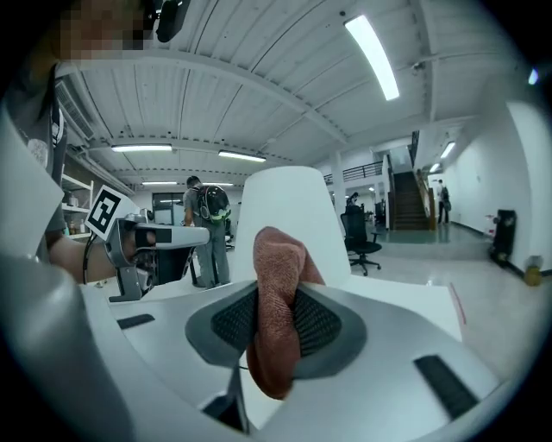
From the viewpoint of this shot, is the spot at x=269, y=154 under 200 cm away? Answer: nope
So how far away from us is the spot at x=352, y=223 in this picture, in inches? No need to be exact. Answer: 88 in
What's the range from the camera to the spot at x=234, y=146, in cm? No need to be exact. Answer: 299 cm
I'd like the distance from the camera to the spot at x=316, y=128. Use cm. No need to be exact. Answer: 245 cm
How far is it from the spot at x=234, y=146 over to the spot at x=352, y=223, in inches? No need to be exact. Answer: 127 in
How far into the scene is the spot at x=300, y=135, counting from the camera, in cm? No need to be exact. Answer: 276 cm
